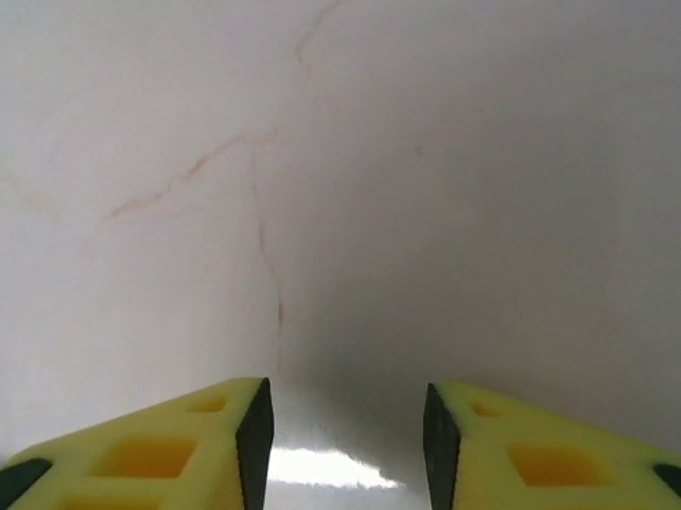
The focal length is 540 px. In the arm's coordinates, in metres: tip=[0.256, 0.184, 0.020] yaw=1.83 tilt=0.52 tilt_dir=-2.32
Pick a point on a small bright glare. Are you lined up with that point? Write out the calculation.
Small bright glare: pixel (334, 467)
Where the gripper would land: (364, 387)
Offset right in the image ≈ -0.007 m
Offset up in the image ≈ -0.017 m
Image right, in the arm's axes = (cos(yaw), sin(yaw)) = (cos(1.83), sin(1.83)) = (-0.256, 0.967)
Image up, in the arm's axes = (-sin(yaw), cos(yaw)) = (-0.967, -0.256)
Move = offset right × image right + offset up × image up = -0.007 × (-0.256, 0.967) + (-0.017) × (-0.967, -0.256) = (0.018, -0.002) m
Target = tip + move = (0.256, 0.184) + (0.018, -0.002) = (0.274, 0.182) m
Length of the move = √(0.018² + (-0.002)²) = 0.018 m
Lined up (within 0.02 m)? 0.018 < 0.02, so yes
